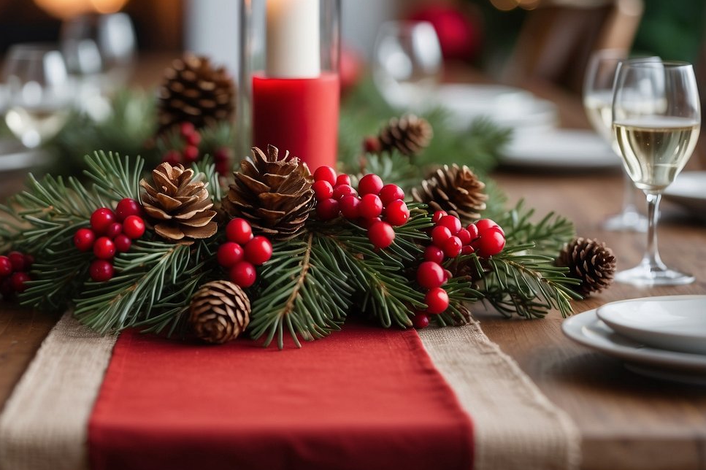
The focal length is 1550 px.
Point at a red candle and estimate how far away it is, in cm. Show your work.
Location: (298, 116)
Endpoints: (252, 83), (336, 144)
Size in the image = √((336 - 252)² + (144 - 83)²) = 104 px
Actual size ≈ 9.6 cm
Distance = focal length × actual size / size in the image = 1550 × 9.6 / 104 = 143.1 cm
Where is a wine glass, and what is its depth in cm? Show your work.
Location: (602, 128)
Endpoints: (599, 49), (629, 230)
Size in the image = √((629 - 599)² + (230 - 49)²) = 183 px
Actual size ≈ 20.7 cm
Distance = focal length × actual size / size in the image = 1550 × 20.7 / 183 = 175.3 cm
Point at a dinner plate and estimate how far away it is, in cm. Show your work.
Location: (559, 152)
Endpoints: (503, 149), (619, 158)
Size in the image = √((619 - 503)² + (158 - 149)²) = 116 px
Actual size ≈ 15.0 cm
Distance = focal length × actual size / size in the image = 1550 × 15.0 / 116 = 200.4 cm
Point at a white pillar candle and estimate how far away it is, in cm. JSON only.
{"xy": [291, 23], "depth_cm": 143.5}
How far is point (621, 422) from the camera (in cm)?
113.0
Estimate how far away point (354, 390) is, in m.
1.177
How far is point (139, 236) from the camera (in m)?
1.296
